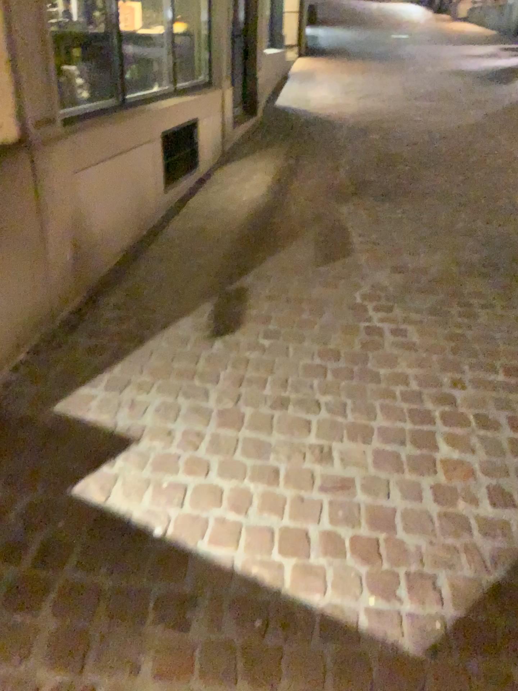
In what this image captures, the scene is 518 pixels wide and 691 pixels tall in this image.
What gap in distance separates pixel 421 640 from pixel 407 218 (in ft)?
8.94

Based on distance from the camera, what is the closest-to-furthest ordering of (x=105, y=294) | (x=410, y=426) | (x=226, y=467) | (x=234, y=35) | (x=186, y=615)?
(x=186, y=615)
(x=226, y=467)
(x=410, y=426)
(x=105, y=294)
(x=234, y=35)

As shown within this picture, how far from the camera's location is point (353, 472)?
5.59ft

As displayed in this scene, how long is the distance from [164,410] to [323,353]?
2.21 ft

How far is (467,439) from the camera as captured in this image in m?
1.86

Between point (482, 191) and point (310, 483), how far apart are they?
3.12m

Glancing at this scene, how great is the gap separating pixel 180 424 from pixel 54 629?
0.72 meters

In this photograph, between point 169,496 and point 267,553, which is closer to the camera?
point 267,553

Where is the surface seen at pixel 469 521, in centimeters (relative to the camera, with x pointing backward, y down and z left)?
(-157, 50, -58)

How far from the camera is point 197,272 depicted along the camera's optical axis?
2.81m

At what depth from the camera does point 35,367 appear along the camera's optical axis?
2066 millimetres

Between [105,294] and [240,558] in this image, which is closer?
[240,558]

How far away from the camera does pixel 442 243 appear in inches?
128

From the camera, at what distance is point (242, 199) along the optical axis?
3.74 meters

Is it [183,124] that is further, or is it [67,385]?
[183,124]

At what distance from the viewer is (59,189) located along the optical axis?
222 cm

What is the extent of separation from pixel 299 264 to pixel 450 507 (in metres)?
1.61

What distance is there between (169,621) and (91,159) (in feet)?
6.25

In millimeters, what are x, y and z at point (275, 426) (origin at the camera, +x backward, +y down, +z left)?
(-1859, 285, -56)

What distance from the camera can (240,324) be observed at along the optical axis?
240 cm

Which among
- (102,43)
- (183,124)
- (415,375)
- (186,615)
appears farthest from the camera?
(183,124)

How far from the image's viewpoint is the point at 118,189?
277 cm

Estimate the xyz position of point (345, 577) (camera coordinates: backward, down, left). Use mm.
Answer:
(-1398, 581, -212)
